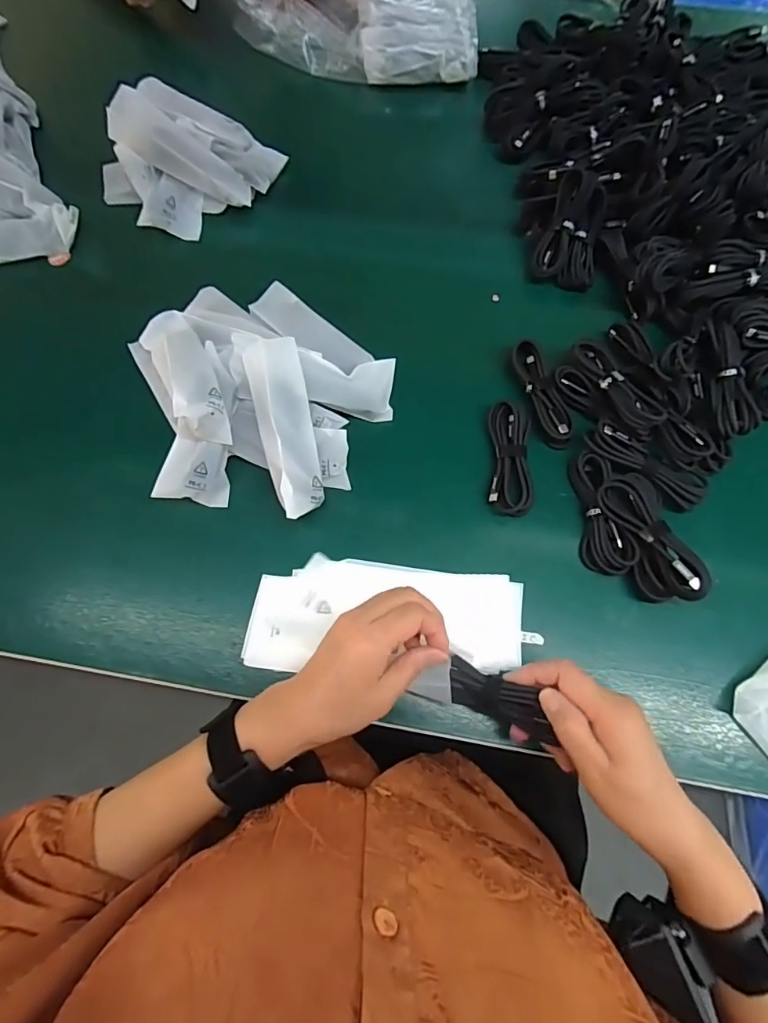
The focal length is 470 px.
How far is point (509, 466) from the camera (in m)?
0.427
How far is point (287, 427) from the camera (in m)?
0.390
